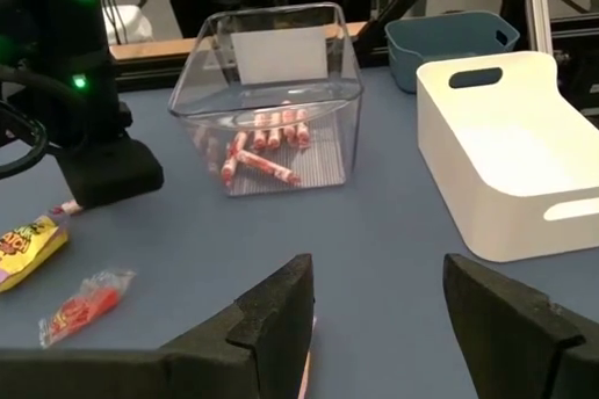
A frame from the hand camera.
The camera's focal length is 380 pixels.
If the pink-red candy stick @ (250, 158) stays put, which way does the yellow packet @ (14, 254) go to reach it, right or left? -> right
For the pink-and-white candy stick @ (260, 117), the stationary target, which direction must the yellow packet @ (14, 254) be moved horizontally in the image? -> right
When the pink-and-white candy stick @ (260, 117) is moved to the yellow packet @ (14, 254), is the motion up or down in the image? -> down
